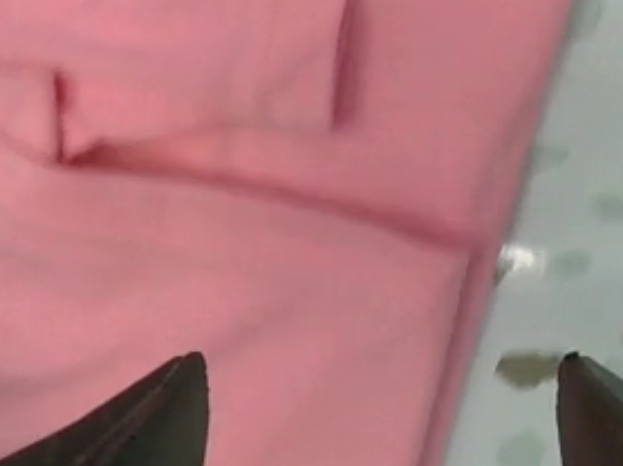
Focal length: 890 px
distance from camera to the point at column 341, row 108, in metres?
The camera is 0.230 m from the point at column 341, row 108.
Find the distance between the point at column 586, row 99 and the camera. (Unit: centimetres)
Roughly 21.1 cm.
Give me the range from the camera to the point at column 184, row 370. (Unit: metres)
Maybe 0.135 m.
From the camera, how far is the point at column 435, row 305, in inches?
Approximately 9.3 in.
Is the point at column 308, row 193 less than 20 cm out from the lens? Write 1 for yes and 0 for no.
0
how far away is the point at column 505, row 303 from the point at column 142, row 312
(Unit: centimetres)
Approximately 10.7 cm.
